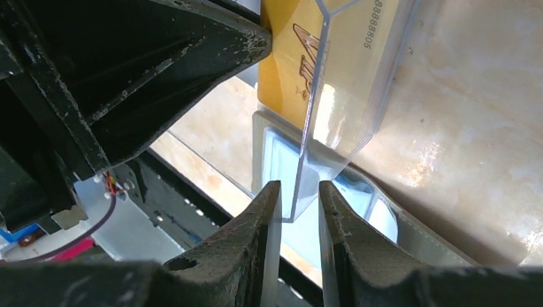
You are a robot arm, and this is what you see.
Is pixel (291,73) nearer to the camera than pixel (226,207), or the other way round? pixel (291,73)
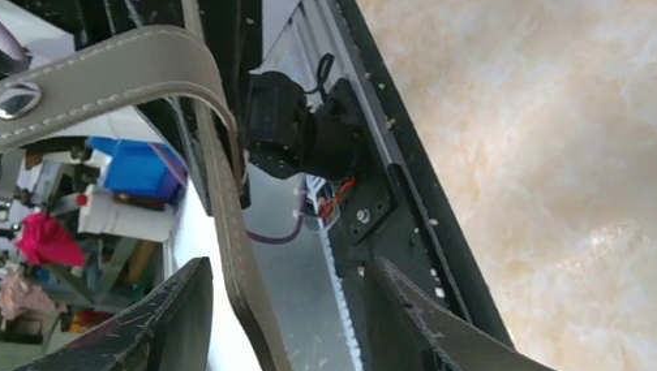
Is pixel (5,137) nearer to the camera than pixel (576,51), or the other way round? pixel (5,137)
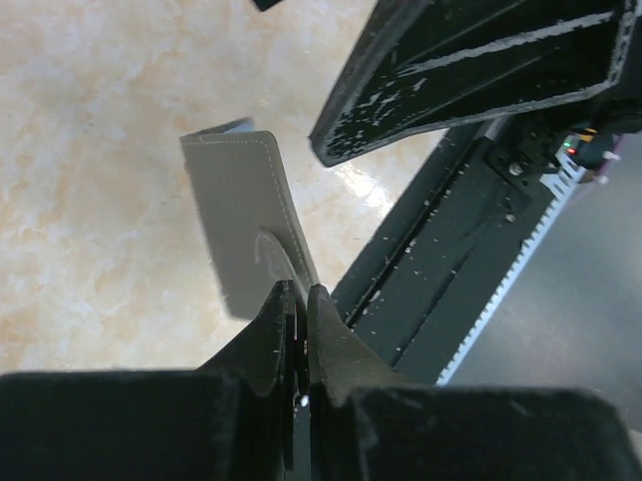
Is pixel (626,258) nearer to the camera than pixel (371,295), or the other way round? pixel (371,295)
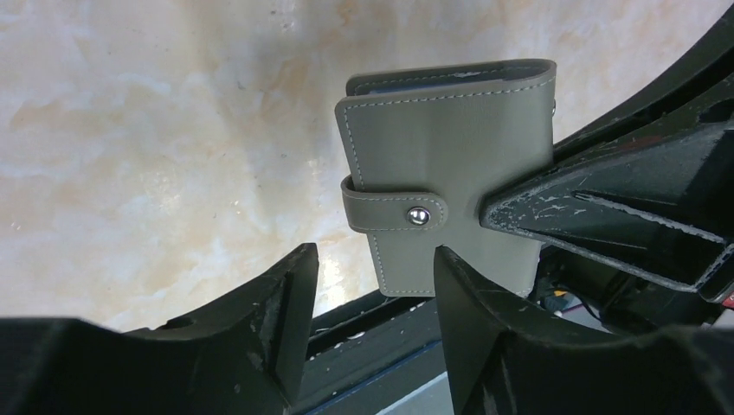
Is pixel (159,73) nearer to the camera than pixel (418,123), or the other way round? pixel (418,123)
